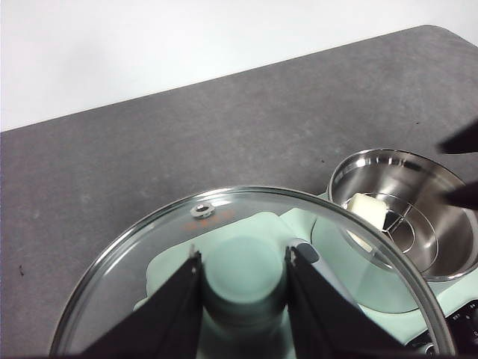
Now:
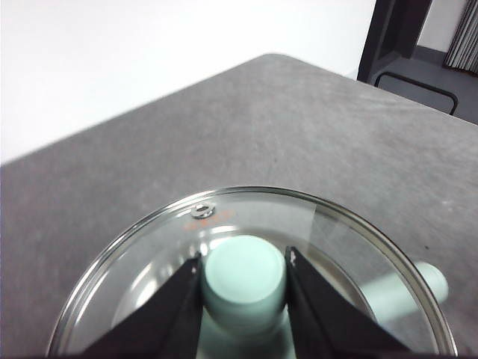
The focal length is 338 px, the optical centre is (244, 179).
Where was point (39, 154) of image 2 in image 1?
[234, 78]
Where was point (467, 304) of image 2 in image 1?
out of view
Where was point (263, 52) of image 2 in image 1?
[424, 23]
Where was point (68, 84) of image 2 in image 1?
[268, 28]
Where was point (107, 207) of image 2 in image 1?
[282, 127]
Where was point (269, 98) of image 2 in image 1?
[422, 68]
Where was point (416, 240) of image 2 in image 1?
out of view
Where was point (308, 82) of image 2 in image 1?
[462, 60]
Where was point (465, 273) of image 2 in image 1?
out of view
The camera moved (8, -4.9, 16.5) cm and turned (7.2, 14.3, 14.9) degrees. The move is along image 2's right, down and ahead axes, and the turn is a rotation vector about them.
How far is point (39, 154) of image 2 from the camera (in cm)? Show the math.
Match in image 1: (234, 78)
Lens distortion: small
Without the rotation = (234, 78) rotated by (-7.2, -14.3, -14.9) degrees = (128, 136)
Parallax in x = 128 - 39 = 89 px
Pixels from centre = 128 - 244 = -116 px
Depth = (focal length × move right - pixels from centre × move ahead) / parallax = (338 × 8 - (-116) × 16.5) / 89 = (2704 - (-1914)) / 89 = 4618 / 89 = 51.9 cm
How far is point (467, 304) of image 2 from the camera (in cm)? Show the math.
Match in image 1: out of view, so can't triangulate
Depth by eye ≈ 37.5 cm
